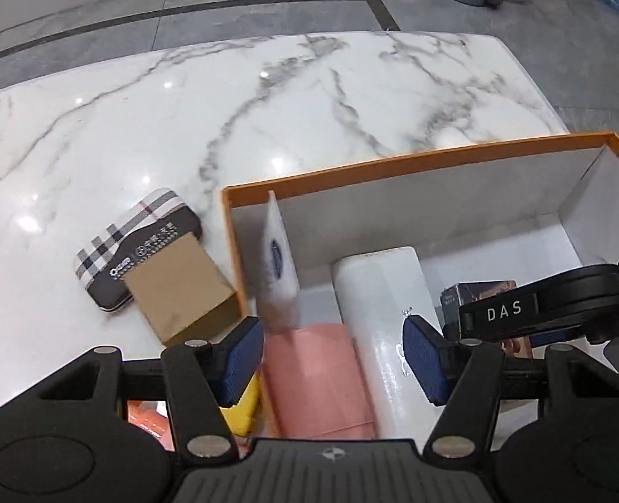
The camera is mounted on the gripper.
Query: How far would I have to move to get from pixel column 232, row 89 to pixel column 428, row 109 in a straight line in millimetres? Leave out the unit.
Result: 209
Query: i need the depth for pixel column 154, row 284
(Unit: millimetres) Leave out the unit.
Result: 256
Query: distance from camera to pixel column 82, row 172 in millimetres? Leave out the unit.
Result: 354
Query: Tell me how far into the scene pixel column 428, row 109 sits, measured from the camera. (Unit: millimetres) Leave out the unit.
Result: 408
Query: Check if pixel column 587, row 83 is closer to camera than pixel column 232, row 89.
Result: no
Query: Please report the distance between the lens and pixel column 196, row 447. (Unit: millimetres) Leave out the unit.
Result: 63
